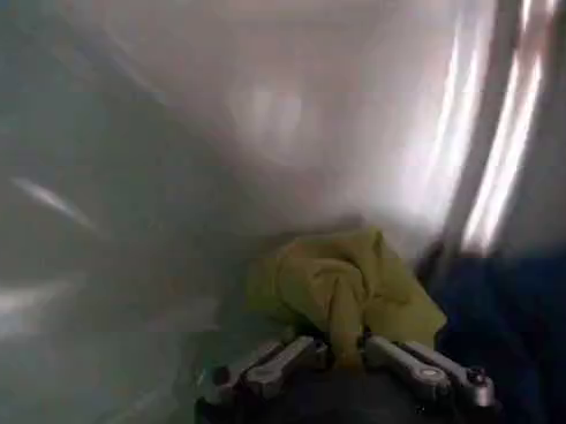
Report the depth value at the point at (77, 204). (Unit: centimeters) Tell me briefly.

Roughly 15.8 cm from the viewpoint.

The point at (251, 83) from the point at (31, 86), distance? (Unit: centimeters) Tell me briefly.

About 8.0 cm apart.

How much distance separates the camera from the point at (183, 93)? (Unit: centimeters) Tell me briefly.

Maybe 15.9 cm.

